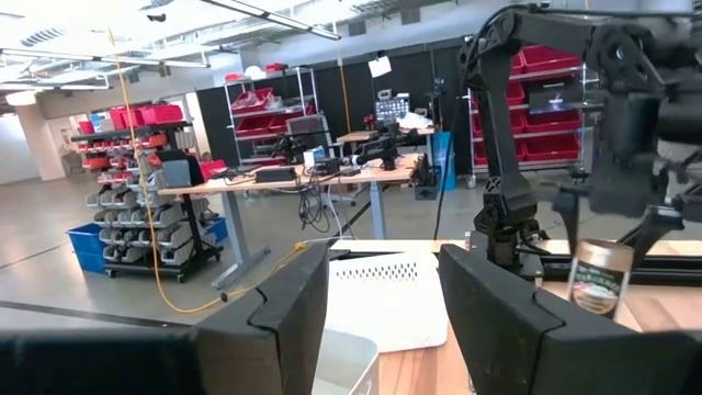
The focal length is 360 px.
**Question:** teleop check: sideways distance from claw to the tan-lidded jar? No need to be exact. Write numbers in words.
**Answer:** Twenty-eight centimetres right.

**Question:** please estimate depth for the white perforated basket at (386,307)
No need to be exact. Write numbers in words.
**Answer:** Forty-seven centimetres.

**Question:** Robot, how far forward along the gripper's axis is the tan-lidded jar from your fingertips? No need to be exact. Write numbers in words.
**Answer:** Twenty-six centimetres.

